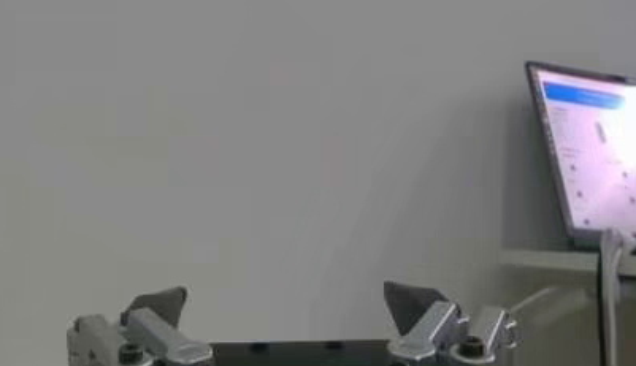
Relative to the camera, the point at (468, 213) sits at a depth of 27 in.
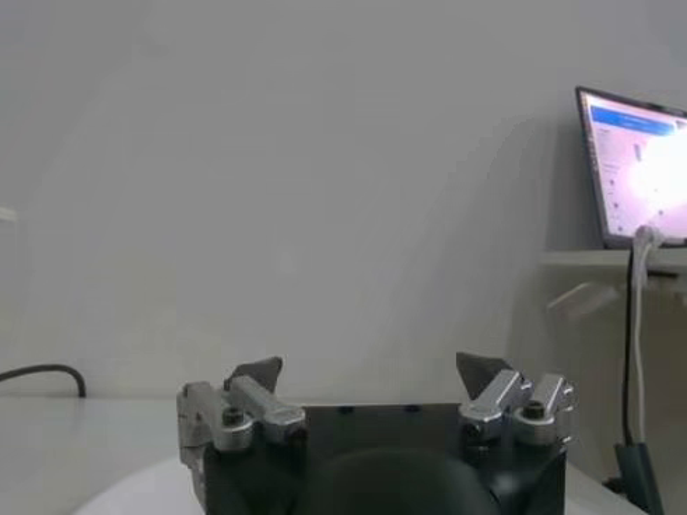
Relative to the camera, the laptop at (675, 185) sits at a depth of 26 in.
